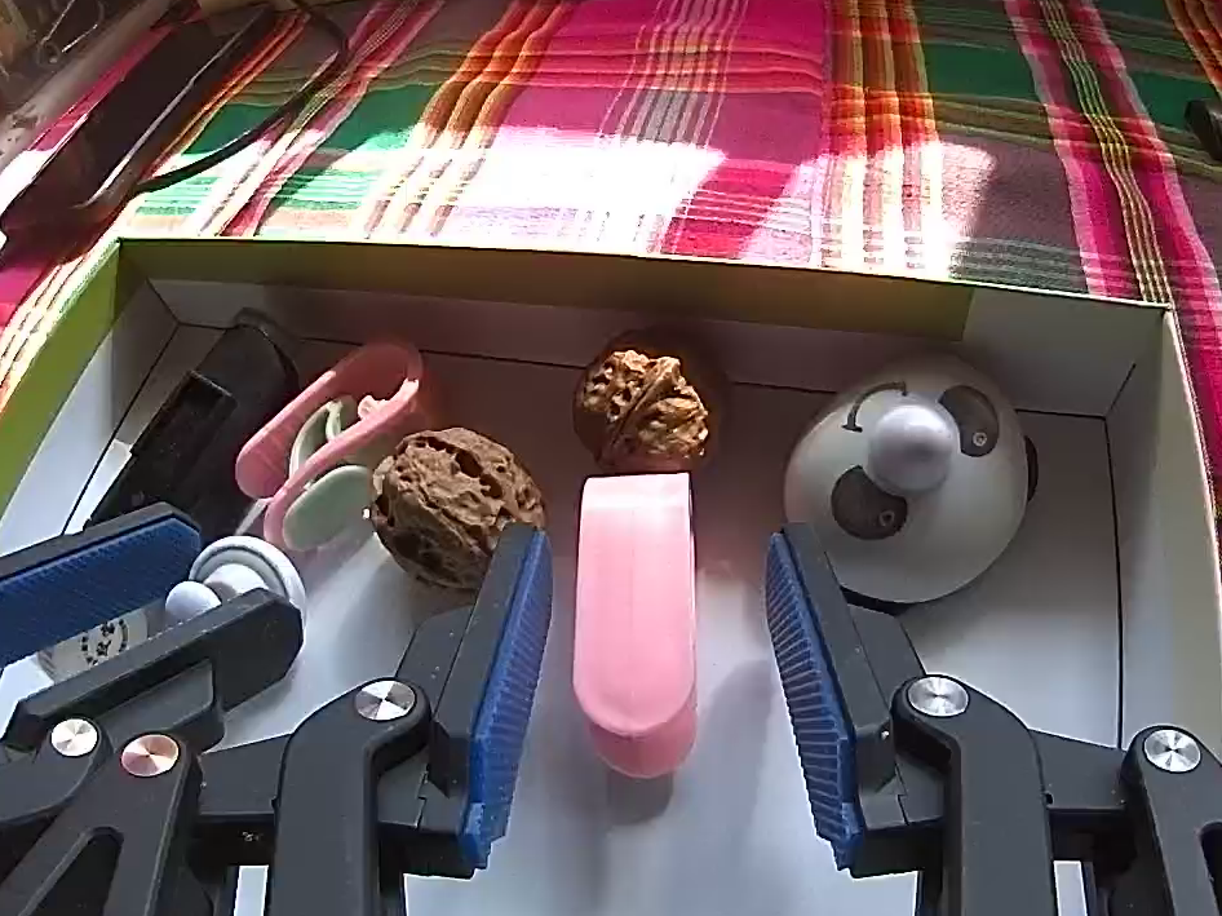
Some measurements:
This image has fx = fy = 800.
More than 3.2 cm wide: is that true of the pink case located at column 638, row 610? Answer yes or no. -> No
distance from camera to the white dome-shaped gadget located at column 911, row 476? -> 12.2 cm
